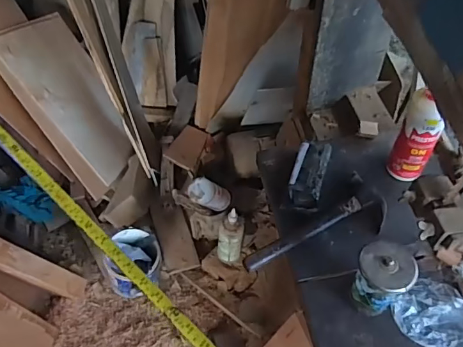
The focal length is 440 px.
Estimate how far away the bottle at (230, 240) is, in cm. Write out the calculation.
Edges: (234, 208), (226, 264)
True size: about 19.3 cm
Size in pixels = sqrt((234 - 226)^2 + (264 - 208)^2) = 57 px
Depth = focal length * true size / size in pixels = 440 * 19.3 / 57 = 149.0 cm
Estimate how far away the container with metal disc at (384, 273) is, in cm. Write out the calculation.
Edges: (380, 240), (379, 314)
True size: about 11.0 cm
Size in pixels = sqrt((380 - 379)^2 + (314 - 240)^2) = 74 px
Depth = focal length * true size / size in pixels = 440 * 11.0 / 74 = 65.4 cm
